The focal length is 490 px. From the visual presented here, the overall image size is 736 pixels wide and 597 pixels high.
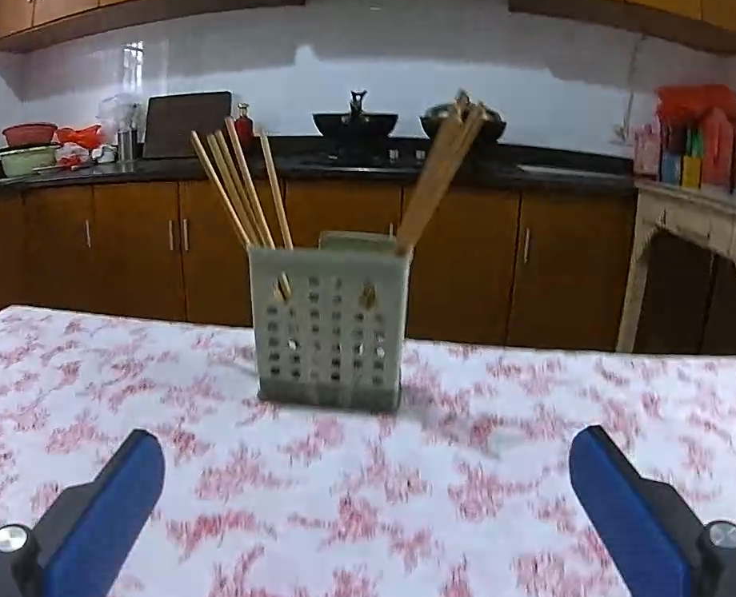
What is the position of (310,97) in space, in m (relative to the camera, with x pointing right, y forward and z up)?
(-0.253, 2.010, 0.874)

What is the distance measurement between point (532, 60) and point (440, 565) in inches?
83.41

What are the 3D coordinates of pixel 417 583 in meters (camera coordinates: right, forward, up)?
(0.028, 0.248, -0.164)

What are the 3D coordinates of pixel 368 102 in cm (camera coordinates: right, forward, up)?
(0.2, 199.7, 84.1)

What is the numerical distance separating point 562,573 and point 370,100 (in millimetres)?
2024

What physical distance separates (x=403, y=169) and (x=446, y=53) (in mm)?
761

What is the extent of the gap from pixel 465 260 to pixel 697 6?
4.812 ft

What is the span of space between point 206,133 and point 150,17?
2.154 feet

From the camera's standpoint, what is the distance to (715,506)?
28.4 centimetres

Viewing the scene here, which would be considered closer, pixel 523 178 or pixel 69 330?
pixel 69 330

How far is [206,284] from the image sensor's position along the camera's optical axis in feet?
5.557

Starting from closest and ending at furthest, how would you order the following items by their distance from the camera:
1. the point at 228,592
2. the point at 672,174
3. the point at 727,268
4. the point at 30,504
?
the point at 228,592 < the point at 30,504 < the point at 727,268 < the point at 672,174

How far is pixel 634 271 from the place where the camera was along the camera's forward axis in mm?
1452

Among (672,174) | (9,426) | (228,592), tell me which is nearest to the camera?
(228,592)

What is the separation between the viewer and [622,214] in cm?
149.2

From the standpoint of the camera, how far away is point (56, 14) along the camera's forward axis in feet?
5.232

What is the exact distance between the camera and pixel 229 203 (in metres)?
0.437

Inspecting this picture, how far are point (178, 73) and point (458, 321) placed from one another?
1693mm

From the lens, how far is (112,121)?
2.022 metres

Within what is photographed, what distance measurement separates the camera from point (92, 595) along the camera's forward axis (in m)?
0.067

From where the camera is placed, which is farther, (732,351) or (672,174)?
(672,174)

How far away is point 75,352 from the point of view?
0.502 meters

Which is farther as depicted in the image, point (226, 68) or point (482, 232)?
point (226, 68)
